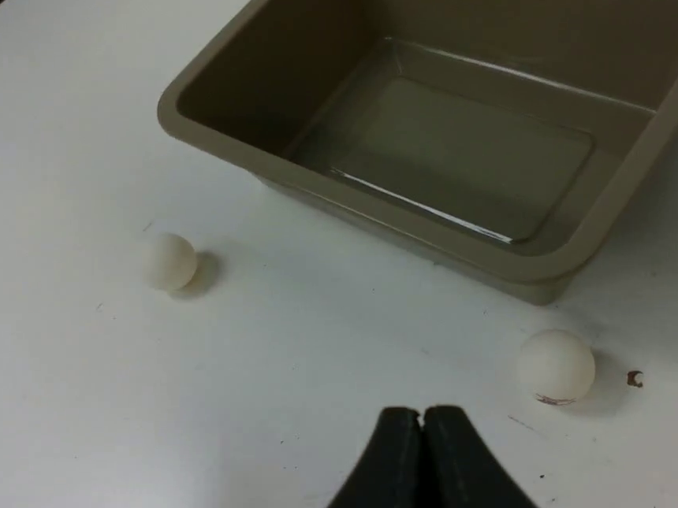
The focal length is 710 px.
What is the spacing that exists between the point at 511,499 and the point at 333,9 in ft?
1.69

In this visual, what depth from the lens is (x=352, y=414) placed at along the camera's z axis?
420 millimetres

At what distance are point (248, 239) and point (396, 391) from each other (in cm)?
16.9

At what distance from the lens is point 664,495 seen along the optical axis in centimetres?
34.1

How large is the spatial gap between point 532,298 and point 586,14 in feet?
0.62

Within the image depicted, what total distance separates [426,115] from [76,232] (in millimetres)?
289

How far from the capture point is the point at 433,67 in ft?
1.83

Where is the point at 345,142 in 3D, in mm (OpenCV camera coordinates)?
(5, -84, 543)

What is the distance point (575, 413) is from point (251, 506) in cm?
18.9

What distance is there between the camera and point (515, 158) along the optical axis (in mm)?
484

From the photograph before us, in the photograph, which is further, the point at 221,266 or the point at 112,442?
the point at 221,266

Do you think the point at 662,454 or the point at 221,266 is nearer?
the point at 662,454

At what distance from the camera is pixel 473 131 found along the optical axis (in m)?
0.51

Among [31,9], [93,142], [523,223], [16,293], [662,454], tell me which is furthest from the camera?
[31,9]

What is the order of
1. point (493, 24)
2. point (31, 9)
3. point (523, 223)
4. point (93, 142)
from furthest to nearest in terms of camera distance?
point (31, 9) → point (93, 142) → point (493, 24) → point (523, 223)

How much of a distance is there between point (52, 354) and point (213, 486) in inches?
6.76

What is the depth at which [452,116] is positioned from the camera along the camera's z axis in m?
0.52

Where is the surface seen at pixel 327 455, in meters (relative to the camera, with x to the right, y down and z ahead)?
(-0.007, 0.116, 0.411)

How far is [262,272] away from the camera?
19.71 inches

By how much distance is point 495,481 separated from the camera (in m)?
0.09

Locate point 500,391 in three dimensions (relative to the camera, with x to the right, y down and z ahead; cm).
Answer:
(9.1, 7.8, 39.8)

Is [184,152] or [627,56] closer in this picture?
[627,56]

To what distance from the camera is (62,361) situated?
1.684 feet
